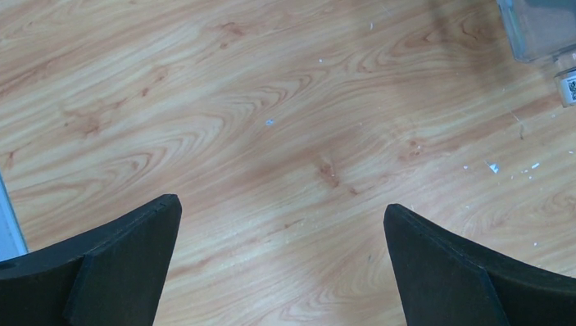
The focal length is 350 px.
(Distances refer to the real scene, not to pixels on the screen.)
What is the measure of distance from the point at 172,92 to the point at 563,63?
330 mm

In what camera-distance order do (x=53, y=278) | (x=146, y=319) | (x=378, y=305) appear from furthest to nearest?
(x=378, y=305) > (x=146, y=319) > (x=53, y=278)

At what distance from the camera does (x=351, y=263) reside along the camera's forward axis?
360mm

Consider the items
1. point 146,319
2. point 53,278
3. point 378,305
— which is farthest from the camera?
point 378,305

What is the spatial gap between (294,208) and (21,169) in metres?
0.295

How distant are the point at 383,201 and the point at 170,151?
0.743 feet

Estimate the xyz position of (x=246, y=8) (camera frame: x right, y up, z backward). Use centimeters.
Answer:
(-4.4, 16.4, -37.2)

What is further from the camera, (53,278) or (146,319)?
(146,319)

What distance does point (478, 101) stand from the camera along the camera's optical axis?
1.195 feet

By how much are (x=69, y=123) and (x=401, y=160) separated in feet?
1.157

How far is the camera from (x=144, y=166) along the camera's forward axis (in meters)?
0.368

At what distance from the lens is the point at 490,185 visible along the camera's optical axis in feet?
1.183

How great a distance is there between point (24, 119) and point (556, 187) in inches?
22.06

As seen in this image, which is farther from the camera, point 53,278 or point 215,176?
point 215,176

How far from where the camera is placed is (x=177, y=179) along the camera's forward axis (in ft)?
1.205

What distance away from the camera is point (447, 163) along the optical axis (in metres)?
0.362

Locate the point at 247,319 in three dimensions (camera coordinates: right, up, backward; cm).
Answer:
(-4.1, -15.9, -36.0)

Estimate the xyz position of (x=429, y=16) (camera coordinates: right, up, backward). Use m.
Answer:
(0.148, 0.153, -0.368)

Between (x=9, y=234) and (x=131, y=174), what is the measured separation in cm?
14.9

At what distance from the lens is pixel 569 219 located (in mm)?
357

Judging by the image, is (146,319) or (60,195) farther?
(60,195)

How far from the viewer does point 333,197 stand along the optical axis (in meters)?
0.363

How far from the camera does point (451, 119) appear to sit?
36.4cm
